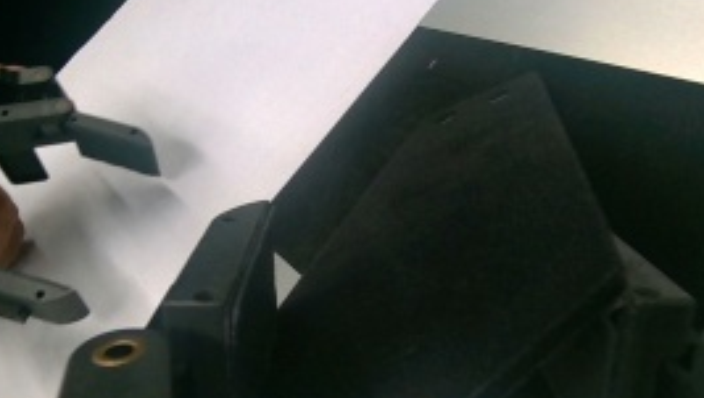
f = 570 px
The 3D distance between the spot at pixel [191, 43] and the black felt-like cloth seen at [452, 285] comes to thirty centimetres.
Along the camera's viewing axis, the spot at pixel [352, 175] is twenty centimetres out.
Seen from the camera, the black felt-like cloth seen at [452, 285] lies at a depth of eight centimetres.
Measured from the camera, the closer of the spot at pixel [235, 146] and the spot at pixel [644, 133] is the spot at pixel [644, 133].
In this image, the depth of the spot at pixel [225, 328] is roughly seven centimetres.
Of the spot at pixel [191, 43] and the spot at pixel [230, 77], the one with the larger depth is the spot at pixel [191, 43].
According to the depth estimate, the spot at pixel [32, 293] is twenty centimetres from the camera.
